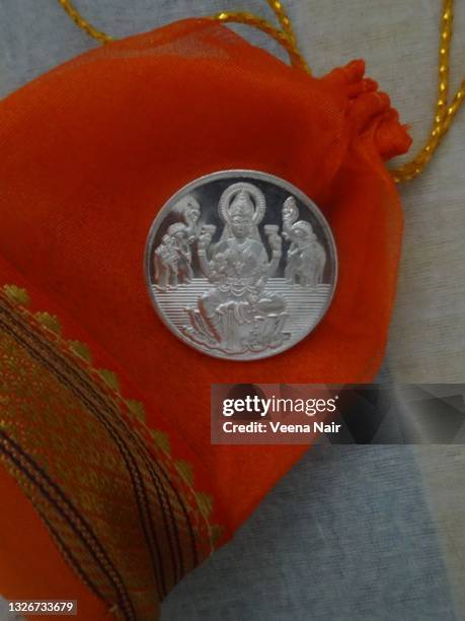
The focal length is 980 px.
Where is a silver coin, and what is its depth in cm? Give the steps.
Pixel: (240, 264)
Endpoints: (151, 227), (329, 302)
Size in pixels = sqrt((329 - 151)**2 + (302 - 227)**2) = 193 px
True size ~ 3.2 cm
Depth = focal length * true size / size in pixels = 980 * 3.2 / 193 = 16.2 cm
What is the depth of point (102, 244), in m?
0.163
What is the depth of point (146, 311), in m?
0.165
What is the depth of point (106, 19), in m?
0.185
